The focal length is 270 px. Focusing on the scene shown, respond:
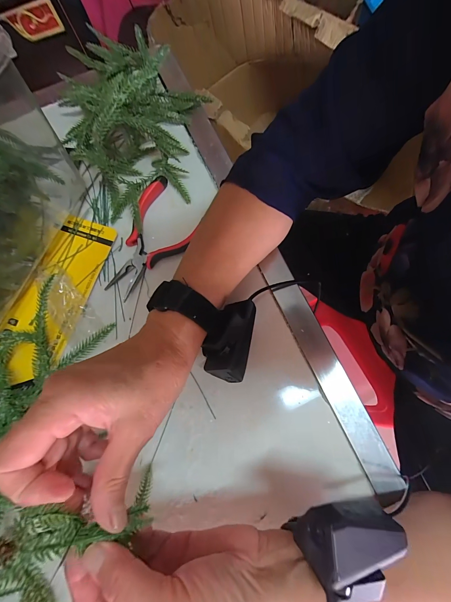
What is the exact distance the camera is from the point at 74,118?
1.206 ft

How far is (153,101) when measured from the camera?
34.1 centimetres

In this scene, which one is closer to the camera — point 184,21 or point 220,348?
point 220,348

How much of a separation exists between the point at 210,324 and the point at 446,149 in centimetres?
20.7

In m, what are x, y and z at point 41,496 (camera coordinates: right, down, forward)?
(-0.095, 0.103, 0.142)

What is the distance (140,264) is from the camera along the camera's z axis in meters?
0.295

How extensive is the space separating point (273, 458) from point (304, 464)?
0.096ft

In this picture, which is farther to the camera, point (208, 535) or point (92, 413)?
point (208, 535)

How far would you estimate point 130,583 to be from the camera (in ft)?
0.453

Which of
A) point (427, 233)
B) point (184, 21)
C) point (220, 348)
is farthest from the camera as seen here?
point (184, 21)

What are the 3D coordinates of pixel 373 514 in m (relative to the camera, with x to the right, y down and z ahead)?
(0.094, 0.136, 0.161)

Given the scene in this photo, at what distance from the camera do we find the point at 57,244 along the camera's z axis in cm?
31.5

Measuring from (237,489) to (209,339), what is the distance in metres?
0.147

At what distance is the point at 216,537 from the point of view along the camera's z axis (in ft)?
0.595

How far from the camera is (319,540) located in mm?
138

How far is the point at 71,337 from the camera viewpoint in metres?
0.285

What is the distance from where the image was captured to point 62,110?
355 millimetres

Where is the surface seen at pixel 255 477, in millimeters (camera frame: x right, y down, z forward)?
(28, 163, 241)

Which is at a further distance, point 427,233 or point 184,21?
point 184,21

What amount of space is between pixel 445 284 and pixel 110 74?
17.96 inches

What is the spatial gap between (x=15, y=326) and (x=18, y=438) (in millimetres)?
199

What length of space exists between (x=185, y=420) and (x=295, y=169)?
0.257 m

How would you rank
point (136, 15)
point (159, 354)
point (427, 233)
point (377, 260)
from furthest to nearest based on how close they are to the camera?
point (136, 15) > point (377, 260) > point (427, 233) > point (159, 354)
